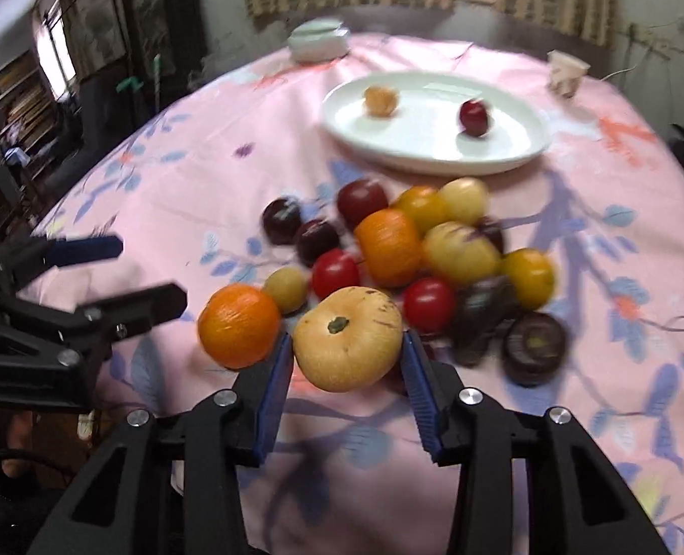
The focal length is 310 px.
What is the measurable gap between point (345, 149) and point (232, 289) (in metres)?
0.202

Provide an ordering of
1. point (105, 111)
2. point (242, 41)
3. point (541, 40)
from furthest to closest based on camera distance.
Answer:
point (105, 111) → point (242, 41) → point (541, 40)

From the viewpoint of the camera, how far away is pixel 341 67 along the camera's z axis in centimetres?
48.1

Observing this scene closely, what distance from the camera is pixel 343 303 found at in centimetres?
12.1

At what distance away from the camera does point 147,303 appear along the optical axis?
0.110 metres

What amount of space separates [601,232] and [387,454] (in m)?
0.250

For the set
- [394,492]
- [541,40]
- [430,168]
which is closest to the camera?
[394,492]

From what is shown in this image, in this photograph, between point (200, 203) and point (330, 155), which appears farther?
point (330, 155)

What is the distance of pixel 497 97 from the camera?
1.037 feet

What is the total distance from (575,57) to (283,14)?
1.276 m

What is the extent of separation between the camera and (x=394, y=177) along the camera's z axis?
25.8cm

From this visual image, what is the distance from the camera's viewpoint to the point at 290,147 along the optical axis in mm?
309

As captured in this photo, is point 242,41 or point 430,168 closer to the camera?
point 430,168

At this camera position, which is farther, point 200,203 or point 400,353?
point 200,203

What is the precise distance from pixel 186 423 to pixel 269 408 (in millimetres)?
24

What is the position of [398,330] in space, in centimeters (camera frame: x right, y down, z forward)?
(2.1, 2.0, 11.2)

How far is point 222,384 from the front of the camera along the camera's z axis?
144mm

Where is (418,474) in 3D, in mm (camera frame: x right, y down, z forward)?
(30, 80, 104)

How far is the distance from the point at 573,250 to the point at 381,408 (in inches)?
7.35

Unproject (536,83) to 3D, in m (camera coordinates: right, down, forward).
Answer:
(0.369, -0.364, 0.414)

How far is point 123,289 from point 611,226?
1.387 ft

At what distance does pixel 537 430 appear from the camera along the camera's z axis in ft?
0.211

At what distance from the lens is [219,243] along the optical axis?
0.756 feet
